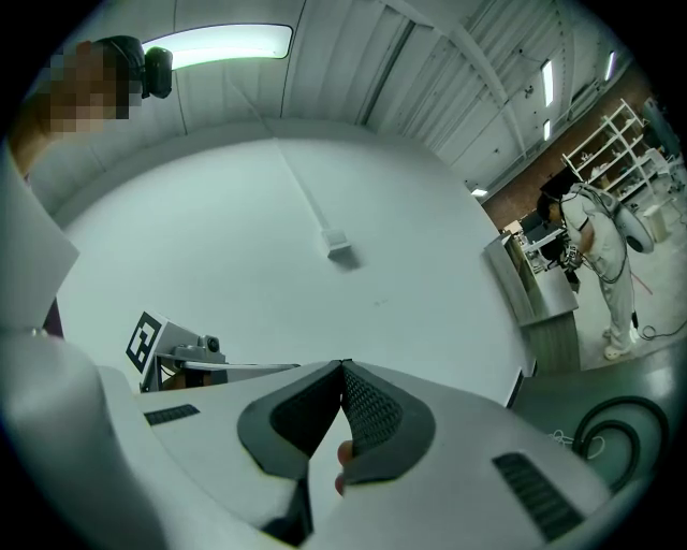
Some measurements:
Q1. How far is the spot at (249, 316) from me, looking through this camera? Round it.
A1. 16 inches or so.

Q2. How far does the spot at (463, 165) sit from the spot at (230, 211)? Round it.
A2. About 154 inches, straight-line.

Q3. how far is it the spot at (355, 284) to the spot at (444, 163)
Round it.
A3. Roughly 82 inches in a straight line.

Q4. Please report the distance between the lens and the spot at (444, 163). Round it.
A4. 61 inches.

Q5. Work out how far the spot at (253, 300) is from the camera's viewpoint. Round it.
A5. Close to 17 inches.

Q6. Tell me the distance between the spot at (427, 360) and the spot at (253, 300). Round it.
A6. Looks like 25 inches.

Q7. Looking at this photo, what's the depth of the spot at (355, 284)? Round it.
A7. It's roughly 22 inches from the lens.

